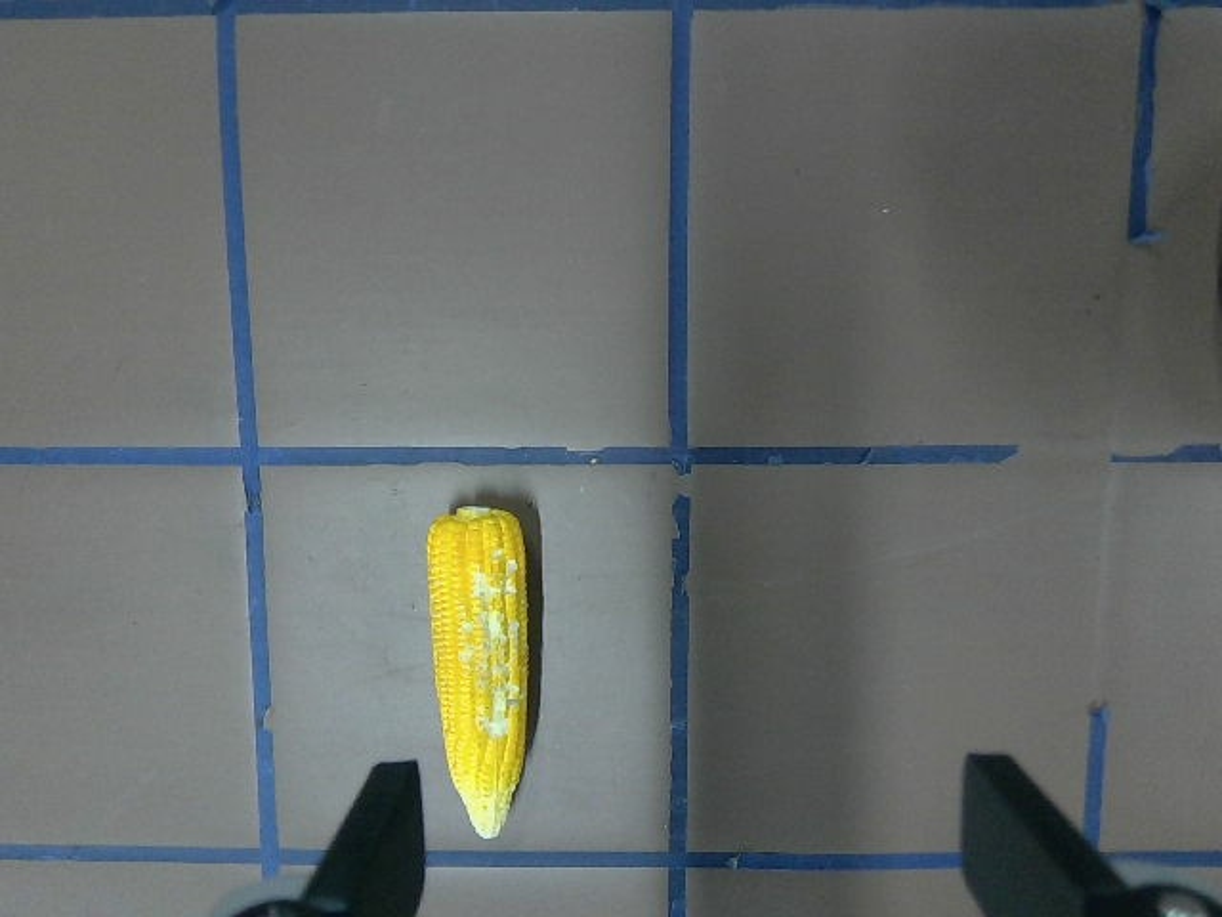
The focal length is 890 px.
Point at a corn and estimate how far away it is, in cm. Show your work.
Pixel: (478, 554)
Edge pixels: (473, 506), (487, 837)
Size in the image = sqrt((487 - 473)^2 + (837 - 506)^2) = 331 px
Actual size ≈ 18.3 cm
Distance from the camera = focal length * actual size / size in the image = 890 * 18.3 / 331 = 49.2 cm
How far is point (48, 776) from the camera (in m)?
0.519
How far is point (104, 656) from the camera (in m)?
0.509
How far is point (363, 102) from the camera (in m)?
0.467
